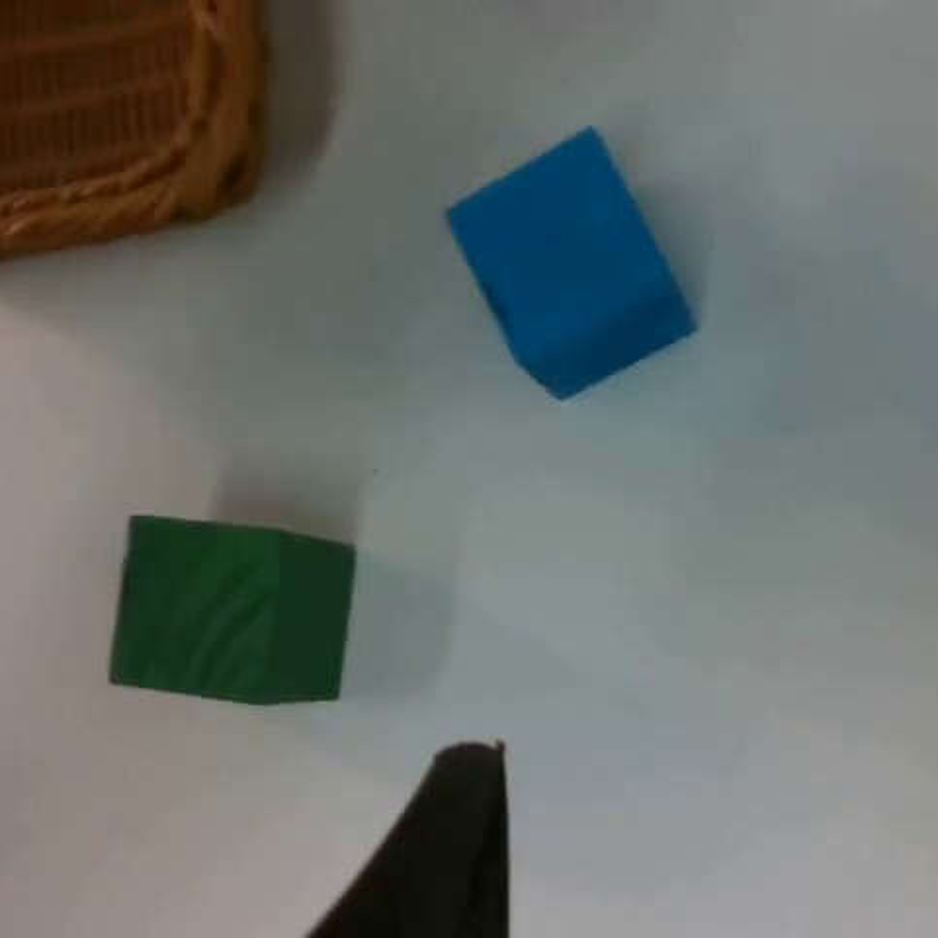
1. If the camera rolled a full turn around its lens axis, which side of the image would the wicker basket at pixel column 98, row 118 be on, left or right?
left
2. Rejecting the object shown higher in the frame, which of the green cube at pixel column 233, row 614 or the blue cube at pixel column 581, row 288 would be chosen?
the green cube
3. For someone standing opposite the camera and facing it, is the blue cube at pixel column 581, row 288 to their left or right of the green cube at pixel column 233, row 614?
left
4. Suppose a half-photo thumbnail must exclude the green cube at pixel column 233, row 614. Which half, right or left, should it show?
right
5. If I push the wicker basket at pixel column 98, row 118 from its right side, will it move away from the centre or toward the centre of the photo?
away from the centre
